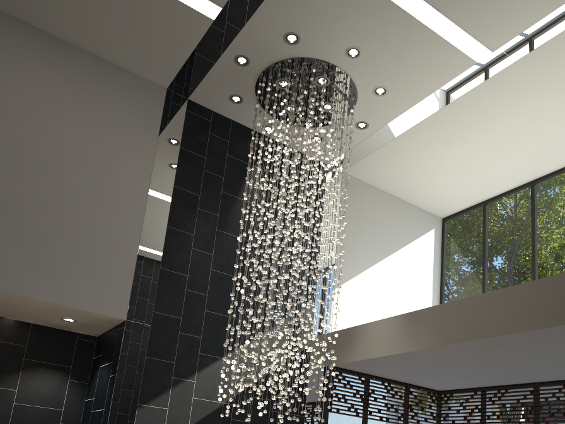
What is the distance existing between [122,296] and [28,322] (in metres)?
1.54

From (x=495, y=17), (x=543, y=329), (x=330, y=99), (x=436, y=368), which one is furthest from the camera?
(x=330, y=99)

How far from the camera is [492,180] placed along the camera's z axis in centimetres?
871

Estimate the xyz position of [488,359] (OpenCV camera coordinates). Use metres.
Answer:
(2.46, 1.73, 6.24)

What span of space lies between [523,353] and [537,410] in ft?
5.77

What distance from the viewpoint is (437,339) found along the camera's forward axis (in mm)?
5964

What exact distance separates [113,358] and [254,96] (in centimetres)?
380

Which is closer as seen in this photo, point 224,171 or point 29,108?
point 29,108

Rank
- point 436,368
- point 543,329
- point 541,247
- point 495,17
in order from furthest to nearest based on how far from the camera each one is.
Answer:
point 541,247 > point 436,368 > point 495,17 > point 543,329

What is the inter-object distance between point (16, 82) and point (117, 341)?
307 centimetres

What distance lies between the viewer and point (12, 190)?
6.08 m

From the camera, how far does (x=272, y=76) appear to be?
7.19 metres

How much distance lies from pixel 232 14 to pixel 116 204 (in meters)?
2.45

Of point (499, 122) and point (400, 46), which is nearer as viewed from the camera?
point (400, 46)

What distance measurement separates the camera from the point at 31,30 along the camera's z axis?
6.88 metres

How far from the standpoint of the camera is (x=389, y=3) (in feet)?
20.0

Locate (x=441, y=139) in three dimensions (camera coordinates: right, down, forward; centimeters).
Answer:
(221, -97, 794)

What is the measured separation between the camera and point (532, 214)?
834 centimetres

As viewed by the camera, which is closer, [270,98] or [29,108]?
[29,108]

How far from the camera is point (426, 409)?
326 inches

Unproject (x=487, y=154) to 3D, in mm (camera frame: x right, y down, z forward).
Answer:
(2926, -793, 8125)

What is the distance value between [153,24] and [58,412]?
477 centimetres

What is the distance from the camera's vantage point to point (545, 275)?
306 inches
